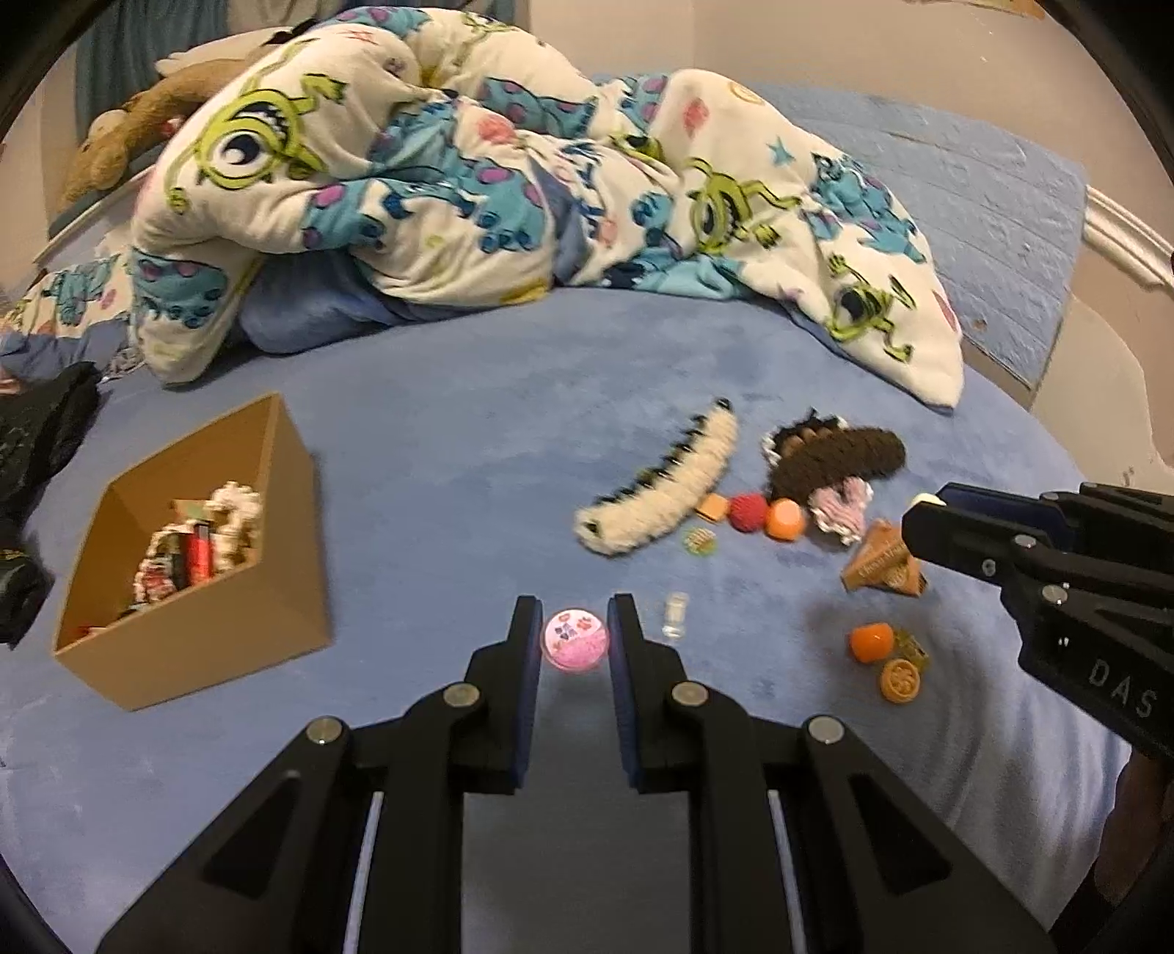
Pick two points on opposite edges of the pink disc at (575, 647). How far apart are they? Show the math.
Actual size ≈ 1.7 cm
Opposite edges: (575, 608), (575, 673)
Apparent size = 673 - 608 = 65 px
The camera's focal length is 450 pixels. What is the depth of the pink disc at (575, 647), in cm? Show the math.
Depth = focal length × actual size / apparent size = 450 × 1.7 / 65 = 11.8 cm
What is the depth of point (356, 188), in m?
0.378
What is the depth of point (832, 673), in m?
0.191
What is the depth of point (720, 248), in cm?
58.6
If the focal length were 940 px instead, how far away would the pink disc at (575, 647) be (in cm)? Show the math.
Depth = focal length × actual size / apparent size = 940 × 1.7 / 65 = 24.6 cm
